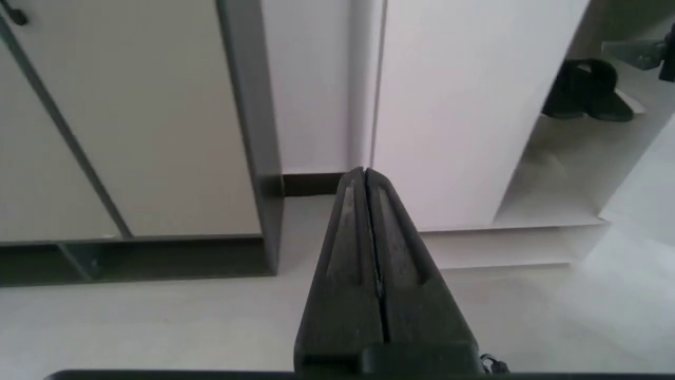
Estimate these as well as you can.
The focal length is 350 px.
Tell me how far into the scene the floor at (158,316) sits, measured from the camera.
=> 59.8 centimeters
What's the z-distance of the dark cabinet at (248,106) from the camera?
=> 44.9 centimeters
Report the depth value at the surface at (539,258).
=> 66.7 centimeters
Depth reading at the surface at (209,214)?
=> 53.6 centimeters
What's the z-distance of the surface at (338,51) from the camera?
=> 62.2 centimeters
